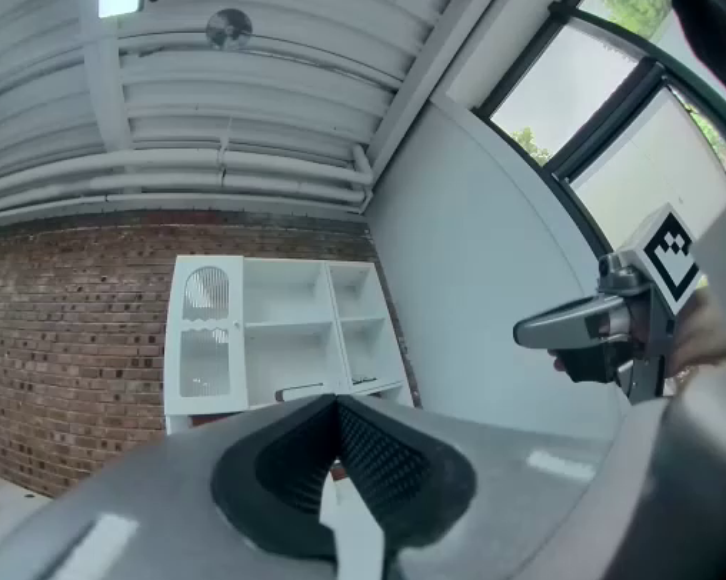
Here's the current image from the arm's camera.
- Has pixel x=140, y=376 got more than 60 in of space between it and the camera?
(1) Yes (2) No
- (2) No
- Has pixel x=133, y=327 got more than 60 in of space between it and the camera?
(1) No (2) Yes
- (1) No
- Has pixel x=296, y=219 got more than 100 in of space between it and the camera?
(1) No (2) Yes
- (1) No
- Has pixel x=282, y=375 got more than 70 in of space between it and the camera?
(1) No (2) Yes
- (1) No
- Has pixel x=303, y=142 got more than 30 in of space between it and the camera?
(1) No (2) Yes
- (2) Yes
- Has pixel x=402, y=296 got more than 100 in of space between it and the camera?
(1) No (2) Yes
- (1) No
